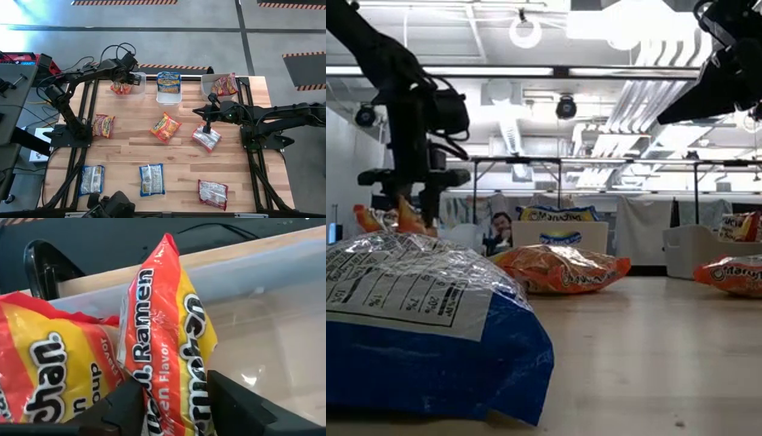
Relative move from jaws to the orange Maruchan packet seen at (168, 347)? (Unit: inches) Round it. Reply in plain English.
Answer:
Relative to the gripper's fingertips, the orange Maruchan packet seen at (168, 347) is positioned 0 inches left, 1 inch up and 1 inch back.
